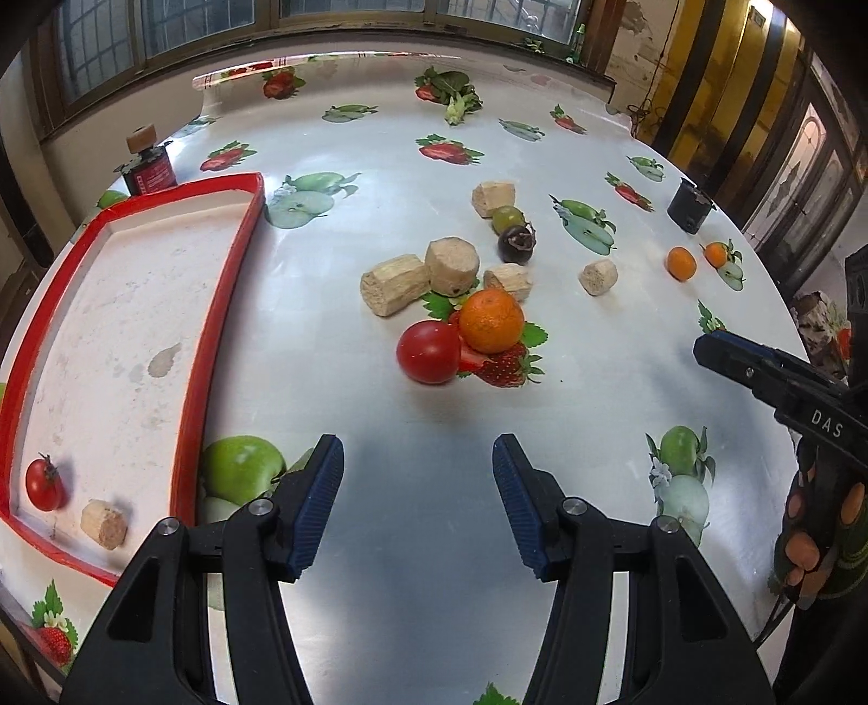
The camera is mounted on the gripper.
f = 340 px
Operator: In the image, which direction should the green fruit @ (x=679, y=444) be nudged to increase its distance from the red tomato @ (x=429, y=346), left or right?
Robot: right
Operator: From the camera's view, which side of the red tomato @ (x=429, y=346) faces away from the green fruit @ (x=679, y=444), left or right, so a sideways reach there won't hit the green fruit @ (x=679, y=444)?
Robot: left
